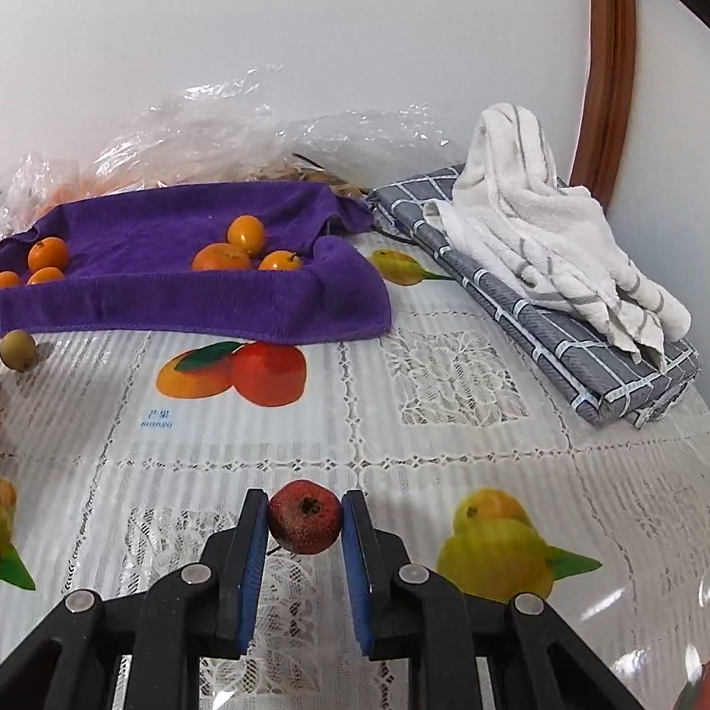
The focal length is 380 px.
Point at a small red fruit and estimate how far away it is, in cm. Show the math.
Position in the image: (304, 513)
Edges: (304, 480), (304, 554)
Size in pixels = 554 - 480 = 74 px
Physical size ~ 2.3 cm
Distance from the camera = focal length * physical size / size in pixels = 380 * 2.3 / 74 = 11.8 cm
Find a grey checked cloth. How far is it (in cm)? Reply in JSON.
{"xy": [605, 387], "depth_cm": 16.8}
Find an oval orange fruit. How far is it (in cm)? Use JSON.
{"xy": [246, 232], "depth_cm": 27.7}
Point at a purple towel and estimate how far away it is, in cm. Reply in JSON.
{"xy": [135, 244], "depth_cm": 32.1}
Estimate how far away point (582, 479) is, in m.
0.160
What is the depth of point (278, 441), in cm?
17.7
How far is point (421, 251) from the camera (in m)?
0.324
